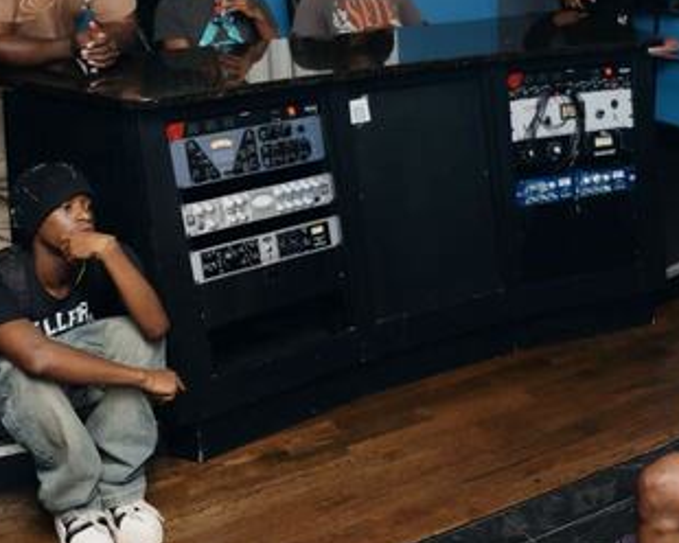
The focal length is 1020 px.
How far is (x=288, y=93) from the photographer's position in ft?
9.38

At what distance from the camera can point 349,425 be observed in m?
3.16

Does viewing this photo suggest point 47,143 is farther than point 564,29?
No

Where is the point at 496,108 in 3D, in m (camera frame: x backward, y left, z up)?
(-3.20, -0.50, 0.52)

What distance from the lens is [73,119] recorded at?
113 inches

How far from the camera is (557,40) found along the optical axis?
3367 millimetres

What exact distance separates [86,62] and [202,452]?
1.15 m

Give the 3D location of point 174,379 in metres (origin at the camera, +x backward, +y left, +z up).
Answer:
(-2.68, 0.41, -0.27)

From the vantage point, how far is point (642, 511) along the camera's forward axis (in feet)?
6.38

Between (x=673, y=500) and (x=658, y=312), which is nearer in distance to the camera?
(x=673, y=500)

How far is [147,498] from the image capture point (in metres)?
2.86

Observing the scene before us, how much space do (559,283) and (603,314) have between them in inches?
11.7

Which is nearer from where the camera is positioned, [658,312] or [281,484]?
[281,484]

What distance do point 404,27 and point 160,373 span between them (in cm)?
175

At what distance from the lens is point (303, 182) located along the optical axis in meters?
2.96

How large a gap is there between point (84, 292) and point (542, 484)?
132cm

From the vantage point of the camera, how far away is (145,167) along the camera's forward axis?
8.83 ft

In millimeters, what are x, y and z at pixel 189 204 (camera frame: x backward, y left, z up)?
(-2786, 399, 182)

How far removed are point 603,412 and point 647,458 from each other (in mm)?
283

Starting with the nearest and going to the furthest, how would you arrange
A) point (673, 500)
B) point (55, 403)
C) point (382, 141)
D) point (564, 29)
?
point (673, 500), point (55, 403), point (382, 141), point (564, 29)

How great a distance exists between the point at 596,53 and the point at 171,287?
1.59 metres

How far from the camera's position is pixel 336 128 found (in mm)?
2967

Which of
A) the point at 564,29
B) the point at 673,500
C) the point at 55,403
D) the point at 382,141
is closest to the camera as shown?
the point at 673,500
